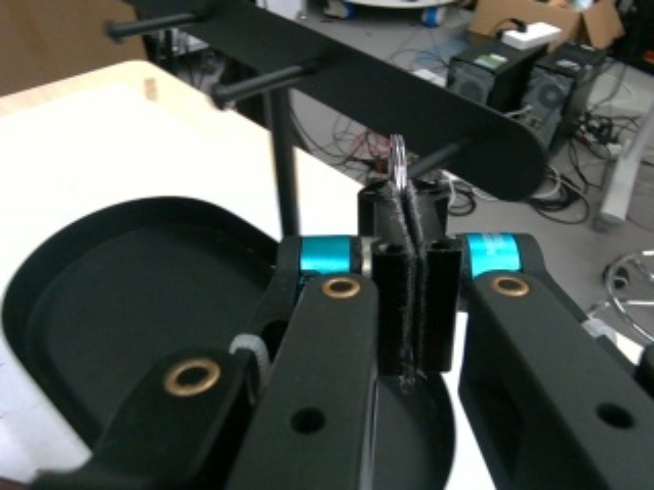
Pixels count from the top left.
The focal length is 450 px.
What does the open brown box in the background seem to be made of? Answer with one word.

Cardboard

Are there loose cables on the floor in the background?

Yes, a tangle of cables is lying on the floor behind the table.

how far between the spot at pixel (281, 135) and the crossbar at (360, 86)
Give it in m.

0.06 m

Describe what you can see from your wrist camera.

Your black gripper, with two shiny teal parts, is in the foreground with its jaws together and a small metal piece showing at their tip. Beyond it, a black stand with pegs sticking out of its bar and a rounded black base sits on a light tabletop. In the background, the grey floor holds computer towers, messy cables and an open cardboard box.

